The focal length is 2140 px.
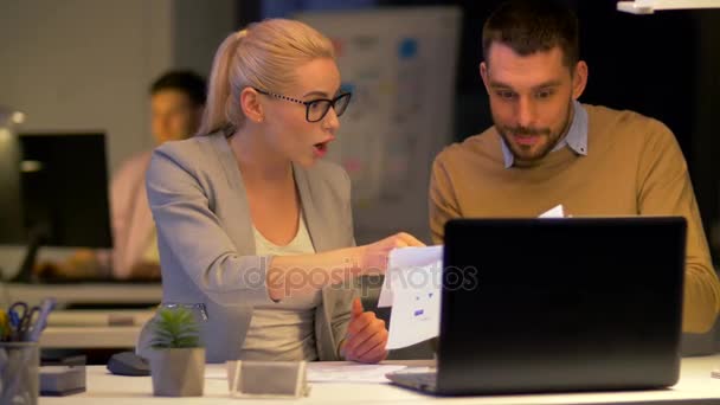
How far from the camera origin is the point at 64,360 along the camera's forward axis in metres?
4.48

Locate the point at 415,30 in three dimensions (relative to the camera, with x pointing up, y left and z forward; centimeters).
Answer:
(90, -29, 1118)

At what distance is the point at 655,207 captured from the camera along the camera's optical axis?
508 centimetres

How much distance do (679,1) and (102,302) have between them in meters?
4.43

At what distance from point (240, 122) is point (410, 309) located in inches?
43.9

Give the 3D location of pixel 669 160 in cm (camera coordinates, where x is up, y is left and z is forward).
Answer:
(10, -75, 515)

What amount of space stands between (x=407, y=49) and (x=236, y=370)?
7629mm

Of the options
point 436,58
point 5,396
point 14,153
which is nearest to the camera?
point 5,396

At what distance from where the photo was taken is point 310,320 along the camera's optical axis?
4933 millimetres

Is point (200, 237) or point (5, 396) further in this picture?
point (200, 237)

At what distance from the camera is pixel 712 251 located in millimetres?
10015

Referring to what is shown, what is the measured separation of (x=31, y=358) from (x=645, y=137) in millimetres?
2212

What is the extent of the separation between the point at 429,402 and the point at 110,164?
324 inches

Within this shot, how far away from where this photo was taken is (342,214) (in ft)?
16.9

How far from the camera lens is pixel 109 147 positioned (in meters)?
11.6

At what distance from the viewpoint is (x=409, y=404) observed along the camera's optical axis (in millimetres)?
3483

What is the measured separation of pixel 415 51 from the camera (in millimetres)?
11190

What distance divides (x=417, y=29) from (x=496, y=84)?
20.2 ft

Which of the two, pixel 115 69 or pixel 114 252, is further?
pixel 115 69

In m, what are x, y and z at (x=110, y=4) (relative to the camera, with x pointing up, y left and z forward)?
(1.07, 1.35, 11.54)

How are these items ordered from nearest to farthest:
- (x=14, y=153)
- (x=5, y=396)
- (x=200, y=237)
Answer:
(x=5, y=396), (x=200, y=237), (x=14, y=153)

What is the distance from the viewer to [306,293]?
179 inches

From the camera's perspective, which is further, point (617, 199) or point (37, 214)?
point (37, 214)
